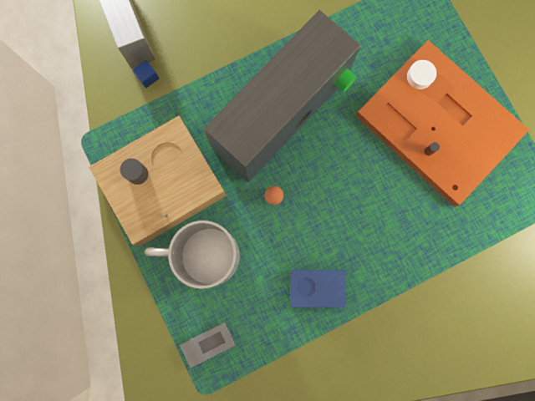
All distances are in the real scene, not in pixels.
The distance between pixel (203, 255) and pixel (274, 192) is 12.8 centimetres.
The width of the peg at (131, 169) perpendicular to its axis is 2.8 centimetres.
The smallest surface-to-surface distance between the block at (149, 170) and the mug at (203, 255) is 1.6 centimetres.
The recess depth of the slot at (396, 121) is 0.5 centimetres.
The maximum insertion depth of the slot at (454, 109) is 0.6 centimetres.
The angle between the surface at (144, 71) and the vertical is 90°.
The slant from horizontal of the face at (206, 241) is 0°.
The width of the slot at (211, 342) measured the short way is 1.6 centimetres.
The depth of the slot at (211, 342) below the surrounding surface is 0.6 centimetres.
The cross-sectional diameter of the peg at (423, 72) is 3.6 centimetres.
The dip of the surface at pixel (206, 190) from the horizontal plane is 0°.
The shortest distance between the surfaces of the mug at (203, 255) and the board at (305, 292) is 7.0 centimetres.
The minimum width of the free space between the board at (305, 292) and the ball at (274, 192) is 9.0 centimetres.
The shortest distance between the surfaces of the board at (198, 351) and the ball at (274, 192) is 16.8 centimetres.
